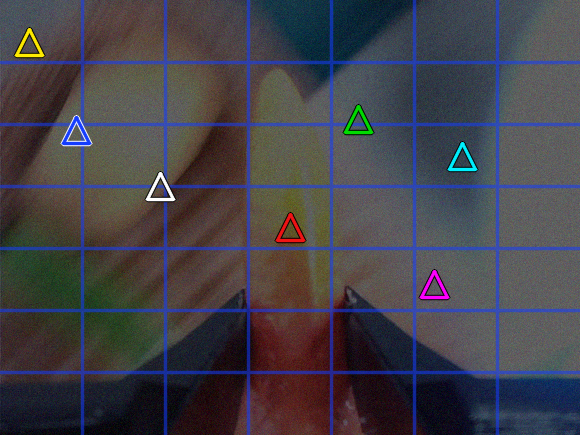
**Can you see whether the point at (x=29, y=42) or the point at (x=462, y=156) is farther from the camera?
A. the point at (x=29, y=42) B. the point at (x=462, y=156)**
B.

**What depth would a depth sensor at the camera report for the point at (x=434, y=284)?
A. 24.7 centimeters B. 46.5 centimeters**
A.

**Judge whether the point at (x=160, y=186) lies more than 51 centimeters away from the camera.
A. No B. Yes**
A.

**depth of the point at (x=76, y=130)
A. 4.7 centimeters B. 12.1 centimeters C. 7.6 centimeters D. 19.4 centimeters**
D.

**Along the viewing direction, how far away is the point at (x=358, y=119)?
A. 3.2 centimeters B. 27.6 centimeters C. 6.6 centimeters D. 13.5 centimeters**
B.

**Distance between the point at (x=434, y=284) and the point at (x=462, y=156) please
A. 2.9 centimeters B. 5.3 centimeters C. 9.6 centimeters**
C.

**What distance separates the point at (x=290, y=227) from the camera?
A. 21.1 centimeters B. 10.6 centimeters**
B.

